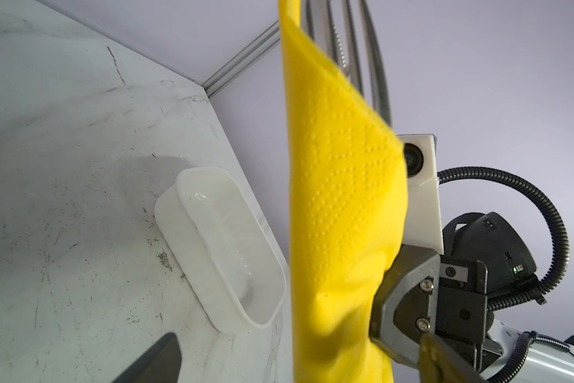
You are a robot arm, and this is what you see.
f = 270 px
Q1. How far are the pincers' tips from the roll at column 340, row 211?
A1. 56 mm away.

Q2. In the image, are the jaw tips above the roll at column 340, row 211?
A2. No.

